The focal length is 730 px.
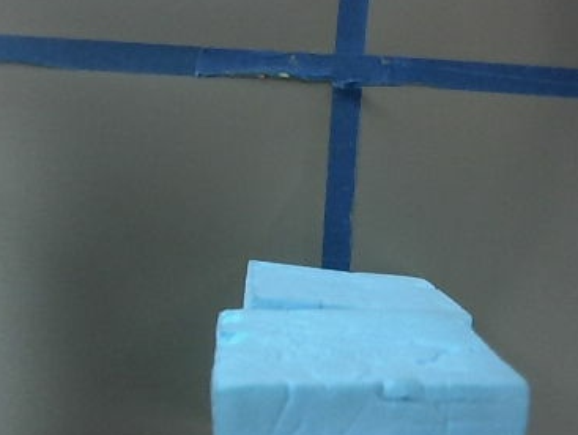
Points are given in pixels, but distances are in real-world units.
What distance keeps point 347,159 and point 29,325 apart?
0.444ft

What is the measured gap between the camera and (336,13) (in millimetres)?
271

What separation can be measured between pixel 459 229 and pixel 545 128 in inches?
2.01

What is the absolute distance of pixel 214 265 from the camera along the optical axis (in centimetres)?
28.0

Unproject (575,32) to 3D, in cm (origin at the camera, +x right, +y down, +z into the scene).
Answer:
(11.0, -7.1, 27.4)

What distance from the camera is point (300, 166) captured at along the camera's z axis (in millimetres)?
276

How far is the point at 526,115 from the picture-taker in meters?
0.276

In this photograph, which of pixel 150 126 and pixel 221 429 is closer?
pixel 221 429

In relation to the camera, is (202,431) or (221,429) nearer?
(221,429)

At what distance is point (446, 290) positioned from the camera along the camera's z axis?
28.1 centimetres

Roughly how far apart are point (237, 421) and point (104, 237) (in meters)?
0.128

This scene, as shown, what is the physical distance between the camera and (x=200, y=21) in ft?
0.888

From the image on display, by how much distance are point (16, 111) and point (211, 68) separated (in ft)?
0.241

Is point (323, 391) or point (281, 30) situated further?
point (281, 30)

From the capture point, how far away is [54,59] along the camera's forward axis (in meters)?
0.271

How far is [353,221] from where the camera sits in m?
0.278

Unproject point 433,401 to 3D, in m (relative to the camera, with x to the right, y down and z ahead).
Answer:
(0.035, 0.044, 0.175)

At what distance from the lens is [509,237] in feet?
0.918

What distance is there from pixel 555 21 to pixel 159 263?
0.579 ft

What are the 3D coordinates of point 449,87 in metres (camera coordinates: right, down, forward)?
(0.061, -0.049, 0.274)

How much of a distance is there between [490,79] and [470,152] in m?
0.029
